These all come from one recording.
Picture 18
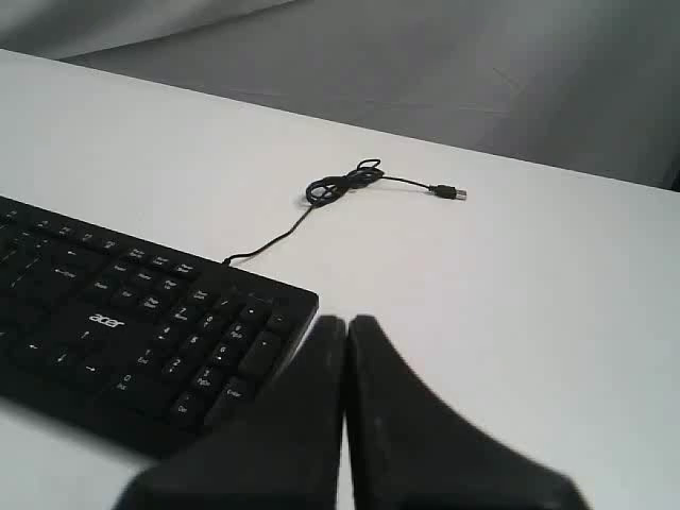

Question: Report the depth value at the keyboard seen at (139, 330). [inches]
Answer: 12.4 inches

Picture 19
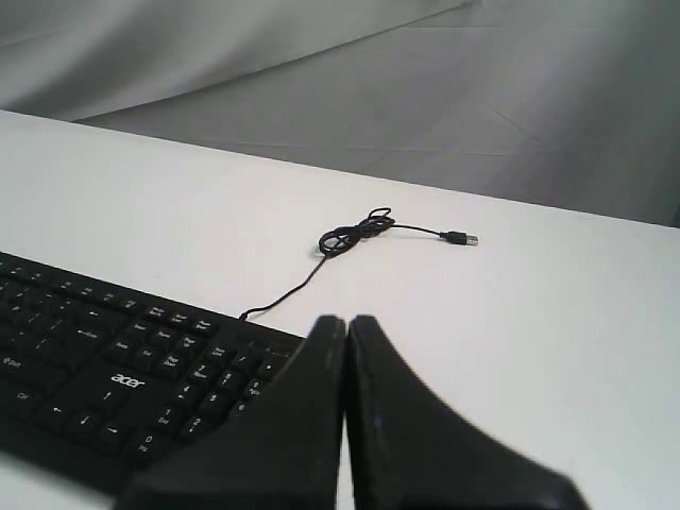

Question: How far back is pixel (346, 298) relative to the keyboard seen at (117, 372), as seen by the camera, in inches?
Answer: 4.0 inches

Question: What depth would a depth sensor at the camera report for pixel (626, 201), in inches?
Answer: 36.0 inches

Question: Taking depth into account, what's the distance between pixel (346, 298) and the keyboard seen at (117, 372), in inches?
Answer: 7.1 inches

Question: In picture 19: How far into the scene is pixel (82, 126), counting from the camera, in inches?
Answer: 29.2 inches

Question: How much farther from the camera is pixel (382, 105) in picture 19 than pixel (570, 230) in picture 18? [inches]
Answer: 18.4 inches

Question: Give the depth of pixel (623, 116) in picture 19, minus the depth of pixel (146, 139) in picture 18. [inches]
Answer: 11.9 inches

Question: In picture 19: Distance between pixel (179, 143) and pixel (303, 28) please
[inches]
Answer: 13.8 inches

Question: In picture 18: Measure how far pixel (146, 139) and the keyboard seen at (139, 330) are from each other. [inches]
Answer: 11.7 inches

